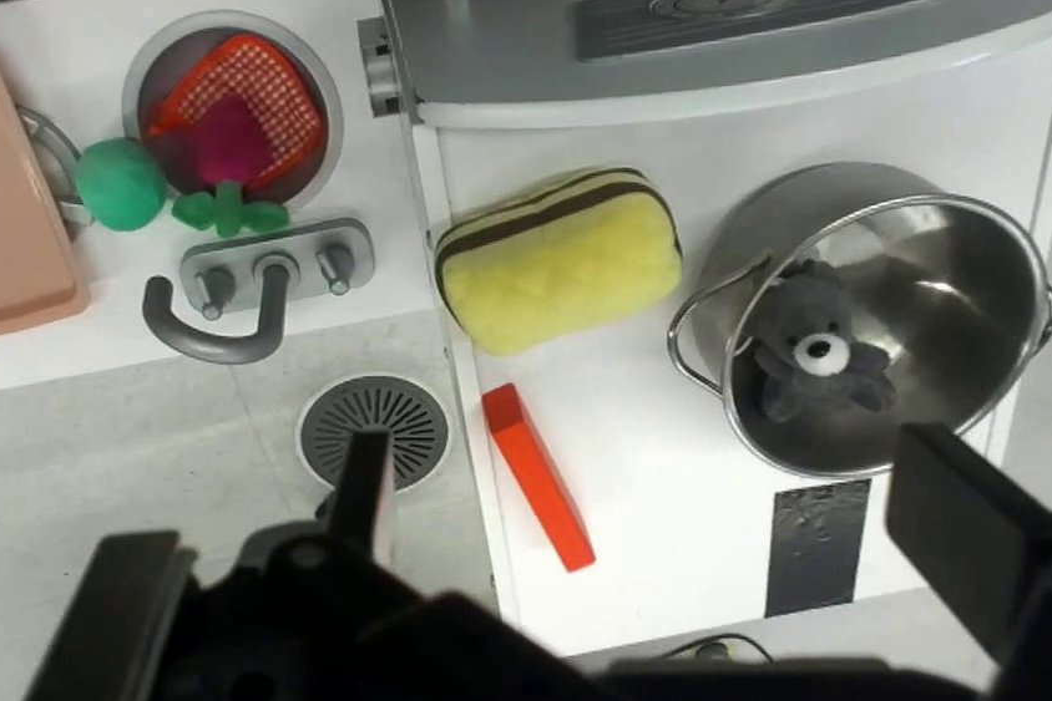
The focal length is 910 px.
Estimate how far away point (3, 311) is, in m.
0.717
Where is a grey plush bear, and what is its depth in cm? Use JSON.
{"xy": [817, 349], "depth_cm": 35.8}
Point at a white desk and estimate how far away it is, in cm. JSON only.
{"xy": [669, 455], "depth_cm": 42.8}
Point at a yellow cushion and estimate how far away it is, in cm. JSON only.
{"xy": [564, 280], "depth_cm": 31.5}
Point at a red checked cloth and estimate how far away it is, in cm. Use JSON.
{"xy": [271, 80], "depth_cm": 70.6}
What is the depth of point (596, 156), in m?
0.337
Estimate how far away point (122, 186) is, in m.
0.651
